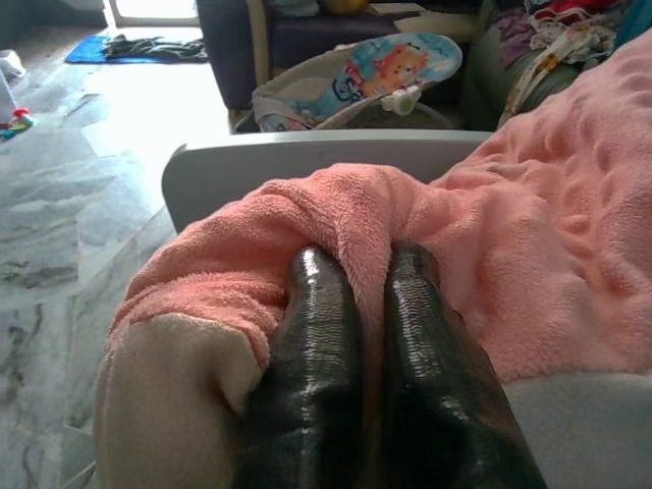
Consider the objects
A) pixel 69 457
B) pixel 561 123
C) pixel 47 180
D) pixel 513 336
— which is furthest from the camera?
pixel 47 180

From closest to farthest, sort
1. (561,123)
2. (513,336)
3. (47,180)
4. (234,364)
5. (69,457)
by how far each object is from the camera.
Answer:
1. (234,364)
2. (513,336)
3. (561,123)
4. (69,457)
5. (47,180)

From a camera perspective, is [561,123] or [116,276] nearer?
[561,123]

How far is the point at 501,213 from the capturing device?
0.12m

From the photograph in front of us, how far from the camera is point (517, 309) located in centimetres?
9.6

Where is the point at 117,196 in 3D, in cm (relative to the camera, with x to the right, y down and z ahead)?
(-64.9, -15.5, 125.8)

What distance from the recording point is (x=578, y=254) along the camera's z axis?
11.8 centimetres

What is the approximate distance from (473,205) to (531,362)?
48 mm

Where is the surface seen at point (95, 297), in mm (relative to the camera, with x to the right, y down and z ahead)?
(-569, 124, 996)

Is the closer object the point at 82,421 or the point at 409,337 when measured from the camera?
the point at 409,337

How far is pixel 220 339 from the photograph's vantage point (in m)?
0.06

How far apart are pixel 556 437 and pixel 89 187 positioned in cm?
145.3

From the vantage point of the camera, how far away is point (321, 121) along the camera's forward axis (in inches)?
52.31

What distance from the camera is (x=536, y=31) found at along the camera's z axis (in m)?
1.13

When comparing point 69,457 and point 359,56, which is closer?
point 69,457

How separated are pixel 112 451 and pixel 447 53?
1452 millimetres

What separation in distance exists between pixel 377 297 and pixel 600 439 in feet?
0.17

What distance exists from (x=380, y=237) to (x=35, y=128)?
1825 millimetres

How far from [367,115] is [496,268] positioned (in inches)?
46.28

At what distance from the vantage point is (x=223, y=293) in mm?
84

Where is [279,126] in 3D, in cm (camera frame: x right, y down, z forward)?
(-14.6, -34.8, 119.8)

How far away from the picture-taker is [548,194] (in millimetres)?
157

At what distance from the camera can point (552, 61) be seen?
3.440 ft
